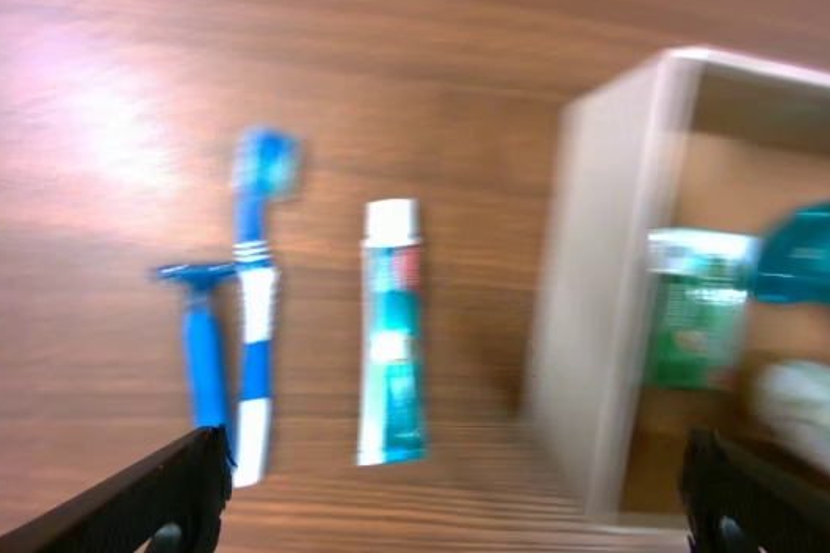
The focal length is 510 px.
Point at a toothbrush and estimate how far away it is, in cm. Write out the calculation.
Location: (267, 152)
Edges: (243, 486), (267, 129)
Span in pixels = √((267 − 243)² + (486 − 129)²) = 358 px
Actual span ≈ 18.9 cm
Distance = focal length × actual span ÷ span in pixels = 510 × 18.9 ÷ 358 = 26.9 cm
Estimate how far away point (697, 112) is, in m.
0.252
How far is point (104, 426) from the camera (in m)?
0.263
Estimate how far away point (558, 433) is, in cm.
24.8
